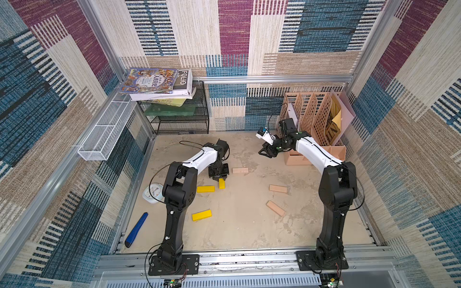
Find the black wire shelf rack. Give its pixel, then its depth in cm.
(164, 116), 116.2 cm
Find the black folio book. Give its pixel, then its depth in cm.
(183, 89), 82.0 cm
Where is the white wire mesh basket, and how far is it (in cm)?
(99, 142), 72.5 cm
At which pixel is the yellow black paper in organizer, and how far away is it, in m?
(333, 128), 1.008 m
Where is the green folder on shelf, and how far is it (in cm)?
(150, 109), 101.4 cm
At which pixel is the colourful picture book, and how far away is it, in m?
(141, 80), 0.830 m
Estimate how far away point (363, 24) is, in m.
0.786
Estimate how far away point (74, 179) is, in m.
0.657
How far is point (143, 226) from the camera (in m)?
0.853
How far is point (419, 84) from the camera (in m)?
0.637
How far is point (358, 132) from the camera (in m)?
0.962
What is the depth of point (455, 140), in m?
0.540
